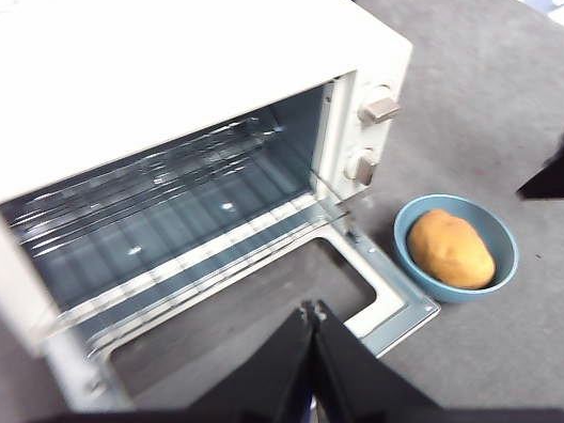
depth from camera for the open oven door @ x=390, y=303 44.9 cm
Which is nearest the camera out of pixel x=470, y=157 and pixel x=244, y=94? pixel x=244, y=94
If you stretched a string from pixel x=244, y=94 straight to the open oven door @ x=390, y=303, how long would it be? 23.6 cm
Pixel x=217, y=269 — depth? 46.0 cm
